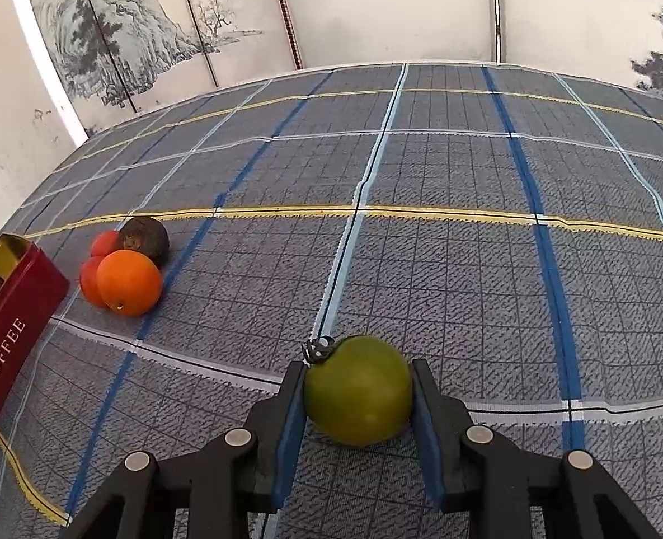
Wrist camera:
Work out how far the spot at [220, 95] is from the camera's viewpoint. In centimeters, please. around 49.1cm
Distance of the spot at [255, 474] from the lens (centimeters)? around 6.7cm
What's the camera depth reading for the spot at [97, 392] (centimeters)? around 14.9cm
the spot at [573, 57] vs the spot at [335, 296], which is further away the spot at [573, 57]
quick q: the spot at [414, 144] farther from cam than the spot at [160, 332]? Reply YES or NO. YES
